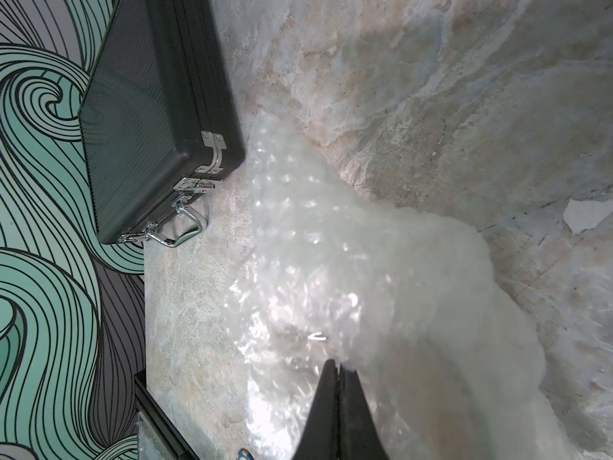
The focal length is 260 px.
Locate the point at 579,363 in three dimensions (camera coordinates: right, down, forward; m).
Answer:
(0.139, 0.064, 0.117)

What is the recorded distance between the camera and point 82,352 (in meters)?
0.513

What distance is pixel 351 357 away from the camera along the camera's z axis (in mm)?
119

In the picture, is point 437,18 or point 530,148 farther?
point 437,18

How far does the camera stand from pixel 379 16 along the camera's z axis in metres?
0.175

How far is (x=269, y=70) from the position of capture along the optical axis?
0.253 m

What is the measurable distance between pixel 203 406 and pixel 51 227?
0.359 meters

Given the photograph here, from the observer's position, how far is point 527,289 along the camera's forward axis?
5.05 inches

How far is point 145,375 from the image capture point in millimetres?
573

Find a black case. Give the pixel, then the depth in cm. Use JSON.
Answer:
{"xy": [151, 112], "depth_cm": 26.9}

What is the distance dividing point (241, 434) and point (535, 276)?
14.20 inches

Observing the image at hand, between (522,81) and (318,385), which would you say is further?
(522,81)

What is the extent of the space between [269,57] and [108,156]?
0.842 feet

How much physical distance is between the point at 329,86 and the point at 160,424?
610 millimetres

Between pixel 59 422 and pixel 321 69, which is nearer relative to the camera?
pixel 321 69

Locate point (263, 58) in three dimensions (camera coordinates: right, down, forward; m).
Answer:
(-0.041, -0.157, 0.258)

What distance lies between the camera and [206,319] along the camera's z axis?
0.362m

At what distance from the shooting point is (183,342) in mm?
418
